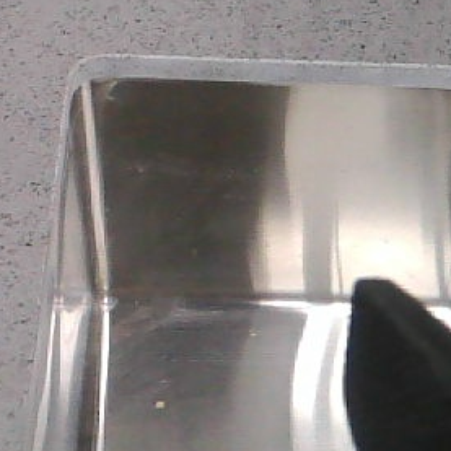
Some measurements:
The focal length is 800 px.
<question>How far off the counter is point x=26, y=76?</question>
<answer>Approximately 0.0 cm.</answer>
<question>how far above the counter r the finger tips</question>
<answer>Approximately 15.6 cm.</answer>
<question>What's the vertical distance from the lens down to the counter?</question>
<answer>Approximately 26.4 cm.</answer>
